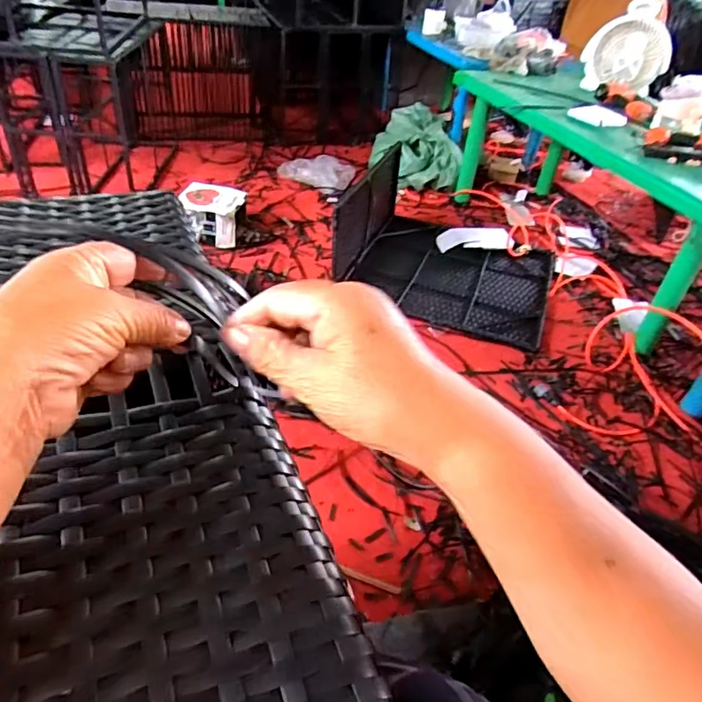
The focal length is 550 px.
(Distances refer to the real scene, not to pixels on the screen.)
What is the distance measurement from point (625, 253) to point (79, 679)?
2042 mm

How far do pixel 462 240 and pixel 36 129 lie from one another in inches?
69.89

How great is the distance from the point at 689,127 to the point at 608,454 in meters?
0.90

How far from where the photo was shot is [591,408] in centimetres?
134.0

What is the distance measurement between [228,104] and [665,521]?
241.1cm

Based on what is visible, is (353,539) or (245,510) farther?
(353,539)

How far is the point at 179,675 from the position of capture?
8.53 inches

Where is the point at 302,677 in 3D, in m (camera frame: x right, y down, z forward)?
(-0.019, 0.131, 0.221)

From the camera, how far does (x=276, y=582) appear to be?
0.812ft

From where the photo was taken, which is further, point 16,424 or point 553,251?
point 553,251

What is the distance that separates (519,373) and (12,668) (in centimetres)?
132.9

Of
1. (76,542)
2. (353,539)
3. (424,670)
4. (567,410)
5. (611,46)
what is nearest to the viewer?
(76,542)

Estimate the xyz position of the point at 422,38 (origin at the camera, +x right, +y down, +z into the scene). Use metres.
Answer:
(0.291, -1.276, 2.253)

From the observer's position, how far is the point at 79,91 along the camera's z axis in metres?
2.31

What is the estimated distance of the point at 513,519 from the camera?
0.24 m

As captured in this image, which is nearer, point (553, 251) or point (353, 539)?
point (353, 539)

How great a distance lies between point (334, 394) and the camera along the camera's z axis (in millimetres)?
248

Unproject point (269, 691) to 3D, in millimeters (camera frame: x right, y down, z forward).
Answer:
(-32, 134, 216)

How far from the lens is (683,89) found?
1479mm

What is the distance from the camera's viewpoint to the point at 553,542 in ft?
0.77

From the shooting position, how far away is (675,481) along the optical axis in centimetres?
116.9

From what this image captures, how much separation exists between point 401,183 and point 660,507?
1486 mm

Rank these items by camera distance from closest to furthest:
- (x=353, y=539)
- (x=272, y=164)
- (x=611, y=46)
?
1. (x=353, y=539)
2. (x=611, y=46)
3. (x=272, y=164)
